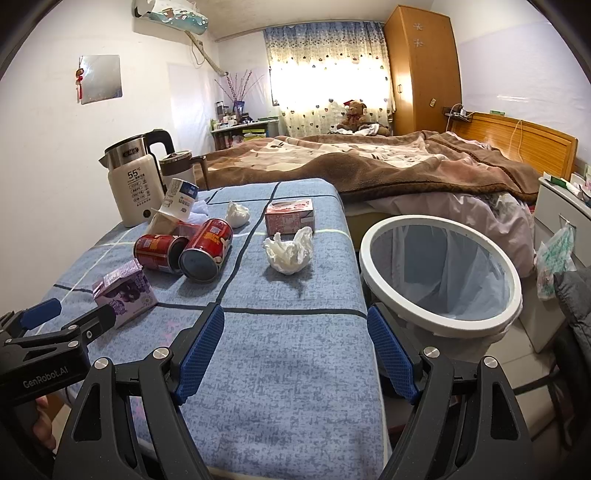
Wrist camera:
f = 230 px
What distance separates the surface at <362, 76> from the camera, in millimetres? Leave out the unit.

2059

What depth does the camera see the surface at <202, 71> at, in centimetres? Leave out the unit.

189

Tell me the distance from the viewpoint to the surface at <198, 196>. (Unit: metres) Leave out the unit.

0.57

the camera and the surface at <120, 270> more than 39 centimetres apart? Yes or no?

no

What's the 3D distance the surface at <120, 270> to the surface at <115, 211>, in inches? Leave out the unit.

57

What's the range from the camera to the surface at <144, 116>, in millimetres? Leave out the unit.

1283

